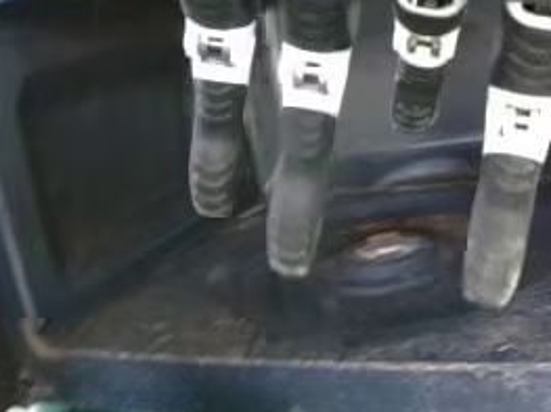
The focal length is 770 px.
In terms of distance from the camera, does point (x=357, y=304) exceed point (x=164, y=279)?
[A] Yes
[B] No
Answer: [B]
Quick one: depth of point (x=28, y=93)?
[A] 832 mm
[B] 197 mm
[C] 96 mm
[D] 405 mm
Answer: [D]
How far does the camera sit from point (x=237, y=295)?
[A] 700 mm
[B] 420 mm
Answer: [B]
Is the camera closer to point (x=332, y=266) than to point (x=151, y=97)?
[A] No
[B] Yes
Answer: [B]
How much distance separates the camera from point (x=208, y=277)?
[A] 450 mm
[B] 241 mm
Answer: [A]
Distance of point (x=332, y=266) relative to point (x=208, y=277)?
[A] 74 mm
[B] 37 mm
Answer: [A]
